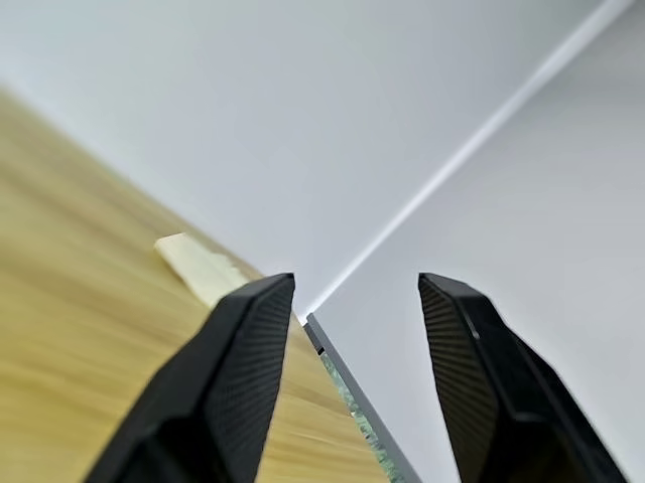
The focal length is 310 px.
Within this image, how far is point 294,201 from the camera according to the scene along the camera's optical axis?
2.300ft

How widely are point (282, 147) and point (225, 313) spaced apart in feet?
1.991

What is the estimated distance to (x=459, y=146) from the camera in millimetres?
827

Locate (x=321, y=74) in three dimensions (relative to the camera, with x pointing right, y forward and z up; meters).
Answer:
(-0.013, 0.581, 0.347)

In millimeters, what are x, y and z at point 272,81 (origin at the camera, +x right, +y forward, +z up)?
(-102, 553, 320)

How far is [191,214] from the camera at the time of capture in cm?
61.8

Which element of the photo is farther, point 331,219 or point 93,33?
point 331,219

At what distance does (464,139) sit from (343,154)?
363 mm

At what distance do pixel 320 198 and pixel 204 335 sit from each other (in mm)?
684

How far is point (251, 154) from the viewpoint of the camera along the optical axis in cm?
60.3

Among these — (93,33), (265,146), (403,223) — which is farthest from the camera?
(403,223)

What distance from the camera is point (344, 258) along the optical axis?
84.9 centimetres

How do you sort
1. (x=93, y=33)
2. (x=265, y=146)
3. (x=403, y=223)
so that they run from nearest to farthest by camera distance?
(x=93, y=33) → (x=265, y=146) → (x=403, y=223)

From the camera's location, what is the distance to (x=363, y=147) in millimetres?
709

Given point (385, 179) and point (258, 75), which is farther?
point (385, 179)

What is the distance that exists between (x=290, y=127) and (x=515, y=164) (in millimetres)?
580

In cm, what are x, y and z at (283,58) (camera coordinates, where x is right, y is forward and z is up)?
(-8.0, 54.3, 35.3)

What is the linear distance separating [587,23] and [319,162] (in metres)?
0.855

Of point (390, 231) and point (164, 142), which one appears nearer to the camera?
point (164, 142)

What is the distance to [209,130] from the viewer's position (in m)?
0.550

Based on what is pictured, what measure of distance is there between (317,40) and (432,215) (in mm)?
500

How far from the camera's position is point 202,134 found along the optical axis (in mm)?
549

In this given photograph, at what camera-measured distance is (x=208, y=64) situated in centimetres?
50.4
